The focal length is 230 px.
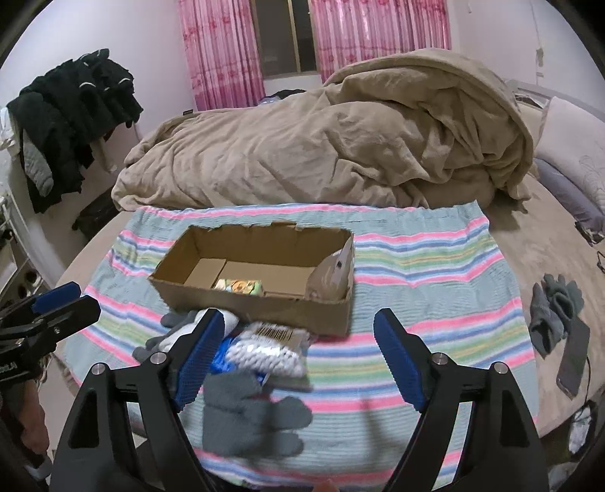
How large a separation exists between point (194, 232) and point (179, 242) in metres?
0.037

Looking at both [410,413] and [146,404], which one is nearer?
[146,404]

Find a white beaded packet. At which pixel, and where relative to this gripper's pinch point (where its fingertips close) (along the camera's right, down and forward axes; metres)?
(265, 348), offset (-0.031, 0.053, 0.064)

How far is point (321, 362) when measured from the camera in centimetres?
23.3

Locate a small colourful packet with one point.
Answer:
(238, 286)

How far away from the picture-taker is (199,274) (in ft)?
1.159

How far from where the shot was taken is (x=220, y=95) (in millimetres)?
2258

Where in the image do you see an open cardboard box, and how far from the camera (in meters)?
[257, 303], 0.234 meters

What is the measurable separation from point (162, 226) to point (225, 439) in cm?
45.8

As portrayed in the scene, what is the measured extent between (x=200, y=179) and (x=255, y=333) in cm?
44.7

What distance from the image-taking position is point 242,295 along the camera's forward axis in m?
0.229

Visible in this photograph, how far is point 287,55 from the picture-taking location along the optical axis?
6.676 ft

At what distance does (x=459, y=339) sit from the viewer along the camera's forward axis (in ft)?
0.739

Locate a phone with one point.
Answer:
(575, 360)

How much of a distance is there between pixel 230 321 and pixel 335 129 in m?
0.385

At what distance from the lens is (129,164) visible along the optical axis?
2.059 feet

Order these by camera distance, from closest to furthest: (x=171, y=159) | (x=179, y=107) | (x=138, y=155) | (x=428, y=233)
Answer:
(x=428, y=233)
(x=171, y=159)
(x=138, y=155)
(x=179, y=107)

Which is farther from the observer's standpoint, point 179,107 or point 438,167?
point 179,107

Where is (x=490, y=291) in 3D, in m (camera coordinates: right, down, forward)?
(0.288, 0.065, 0.257)

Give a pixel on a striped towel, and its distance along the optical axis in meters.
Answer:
(435, 273), 0.326 meters

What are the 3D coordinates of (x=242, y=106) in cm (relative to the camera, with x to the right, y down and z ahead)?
(-67.8, -170.5, 236.6)

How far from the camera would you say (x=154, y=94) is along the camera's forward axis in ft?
5.525

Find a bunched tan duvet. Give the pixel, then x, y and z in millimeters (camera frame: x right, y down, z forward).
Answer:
[340, 144], at (82, -202, 418)
